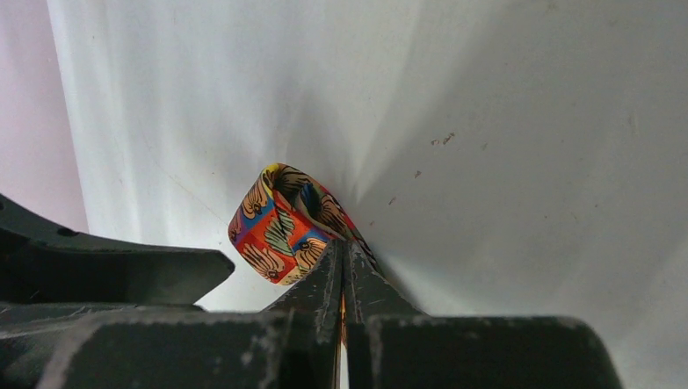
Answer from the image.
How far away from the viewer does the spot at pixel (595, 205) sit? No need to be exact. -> roughly 9 cm
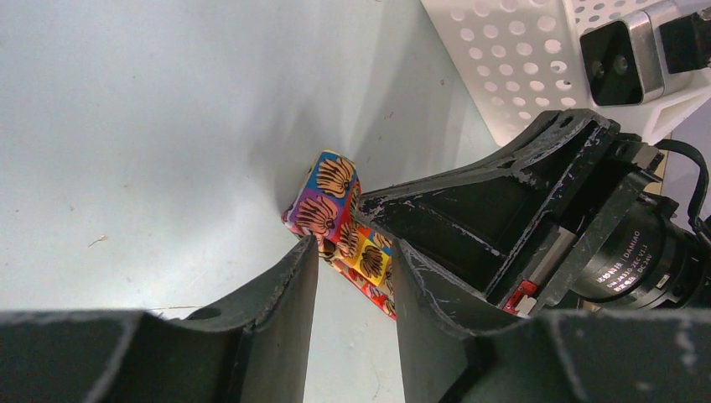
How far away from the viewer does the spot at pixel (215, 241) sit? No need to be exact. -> roughly 15 cm
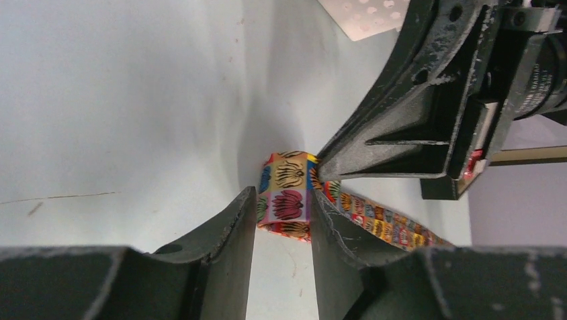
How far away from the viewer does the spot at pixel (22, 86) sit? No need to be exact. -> roughly 11 cm
